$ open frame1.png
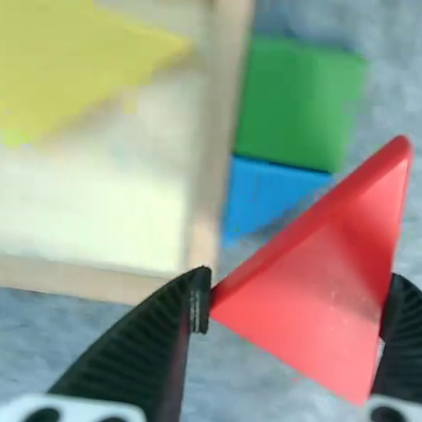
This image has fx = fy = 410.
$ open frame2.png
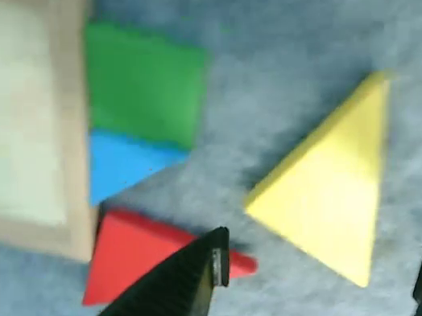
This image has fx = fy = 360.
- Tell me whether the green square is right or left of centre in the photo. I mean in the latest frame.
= left
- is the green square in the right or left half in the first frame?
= right
